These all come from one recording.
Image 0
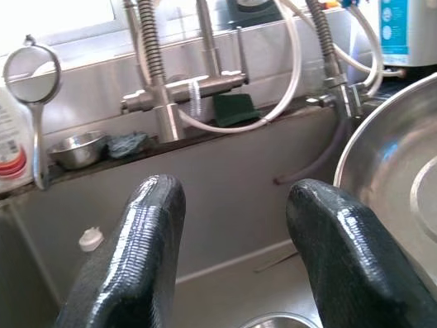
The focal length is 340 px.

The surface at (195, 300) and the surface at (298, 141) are 30.0 centimeters apart.
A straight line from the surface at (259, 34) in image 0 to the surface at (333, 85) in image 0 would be 19.4 centimeters long.
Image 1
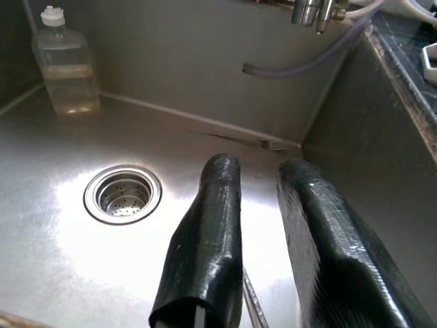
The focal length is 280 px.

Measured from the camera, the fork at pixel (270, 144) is 52.6 centimeters away.
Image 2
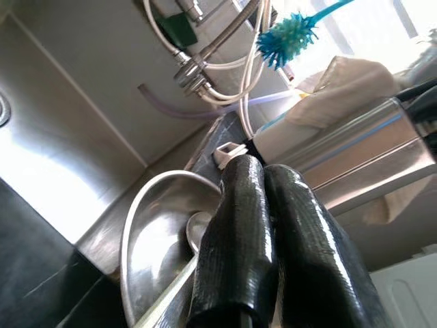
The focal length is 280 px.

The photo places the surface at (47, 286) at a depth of 14.6 centimeters.
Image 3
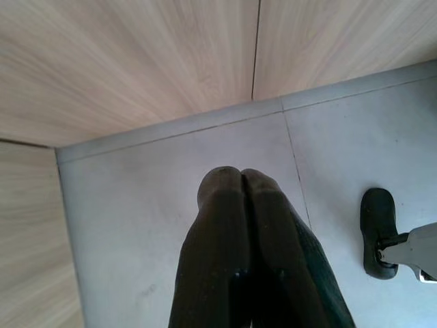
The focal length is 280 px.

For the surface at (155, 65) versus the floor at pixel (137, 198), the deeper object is the floor at pixel (137, 198).
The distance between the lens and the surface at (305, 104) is 66.3 centimeters.
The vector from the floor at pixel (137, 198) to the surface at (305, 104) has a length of 47.6 centimeters.
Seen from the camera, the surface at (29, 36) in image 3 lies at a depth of 25.6 centimeters.
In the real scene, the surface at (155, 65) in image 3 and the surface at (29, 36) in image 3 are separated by 14.4 centimeters, point to point.
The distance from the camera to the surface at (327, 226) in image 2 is 6.2 centimeters.
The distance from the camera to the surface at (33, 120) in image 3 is 47.0 centimeters.
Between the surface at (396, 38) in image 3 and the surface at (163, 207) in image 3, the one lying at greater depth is the surface at (163, 207) in image 3.
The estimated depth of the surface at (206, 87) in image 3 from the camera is 49.0 centimeters.
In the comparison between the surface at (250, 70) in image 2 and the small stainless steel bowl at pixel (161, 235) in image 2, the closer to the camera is the small stainless steel bowl at pixel (161, 235) in image 2.
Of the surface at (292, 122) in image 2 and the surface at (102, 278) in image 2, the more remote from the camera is the surface at (292, 122) in image 2.
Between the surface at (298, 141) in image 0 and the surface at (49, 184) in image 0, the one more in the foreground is the surface at (49, 184) in image 0.
